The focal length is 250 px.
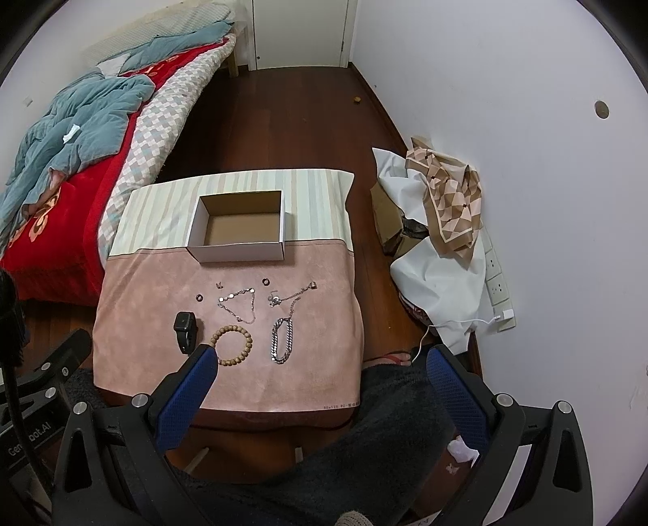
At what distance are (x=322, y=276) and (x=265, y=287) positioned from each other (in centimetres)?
10.9

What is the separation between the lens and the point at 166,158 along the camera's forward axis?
2.147 feet

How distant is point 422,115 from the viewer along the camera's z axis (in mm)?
949

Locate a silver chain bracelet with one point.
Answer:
[282, 340]

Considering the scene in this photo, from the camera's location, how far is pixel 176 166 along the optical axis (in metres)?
1.141

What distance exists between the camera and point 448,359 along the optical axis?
0.300 feet

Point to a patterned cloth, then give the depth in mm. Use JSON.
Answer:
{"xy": [445, 202], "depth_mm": 771}

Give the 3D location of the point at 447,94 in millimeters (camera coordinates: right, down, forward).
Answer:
(504, -726, 713)

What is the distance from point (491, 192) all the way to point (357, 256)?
0.577 m

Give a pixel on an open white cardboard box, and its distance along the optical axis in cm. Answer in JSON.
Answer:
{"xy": [239, 252], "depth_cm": 43.6}

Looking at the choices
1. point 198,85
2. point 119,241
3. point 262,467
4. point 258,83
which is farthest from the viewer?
point 258,83

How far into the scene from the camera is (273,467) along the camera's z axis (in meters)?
0.667

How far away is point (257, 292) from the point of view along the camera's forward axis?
0.453 m

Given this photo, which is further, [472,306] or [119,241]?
[472,306]

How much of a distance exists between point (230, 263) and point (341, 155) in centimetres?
101.8

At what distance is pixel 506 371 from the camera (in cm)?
63.4

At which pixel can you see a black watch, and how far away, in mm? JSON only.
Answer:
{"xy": [185, 327], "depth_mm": 370}

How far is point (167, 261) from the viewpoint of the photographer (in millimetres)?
461

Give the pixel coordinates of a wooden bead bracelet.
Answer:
[235,344]

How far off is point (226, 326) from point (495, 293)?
808 mm

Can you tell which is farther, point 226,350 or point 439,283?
point 439,283

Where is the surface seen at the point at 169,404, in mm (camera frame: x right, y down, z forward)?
(-51, 44, 64)
